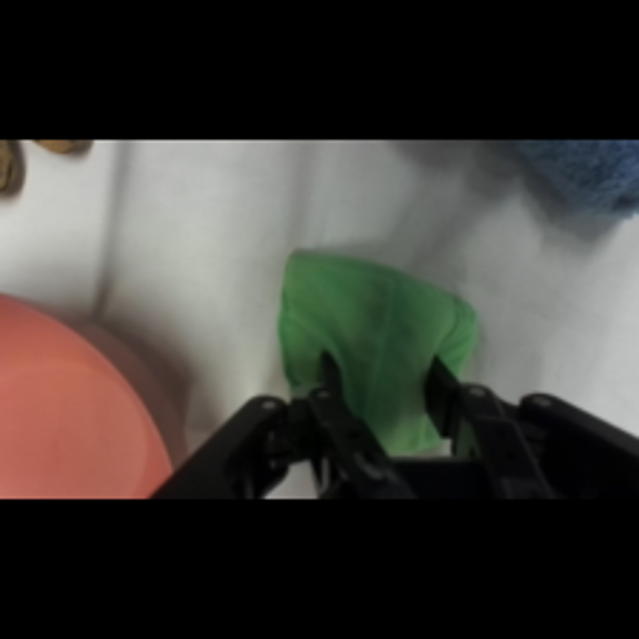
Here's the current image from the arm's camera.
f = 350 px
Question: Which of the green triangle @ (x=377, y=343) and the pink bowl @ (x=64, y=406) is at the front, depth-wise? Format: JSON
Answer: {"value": "green triangle"}

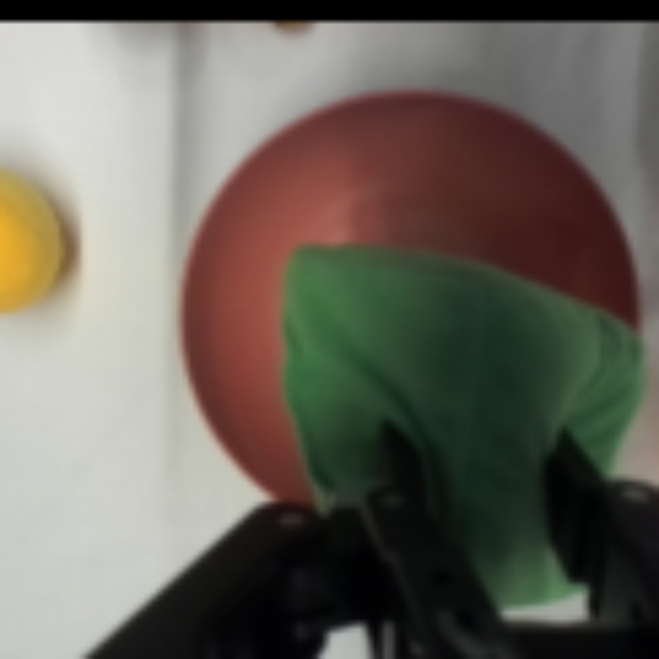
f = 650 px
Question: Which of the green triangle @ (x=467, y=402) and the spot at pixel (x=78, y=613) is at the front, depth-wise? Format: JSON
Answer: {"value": "green triangle @ (x=467, y=402)"}

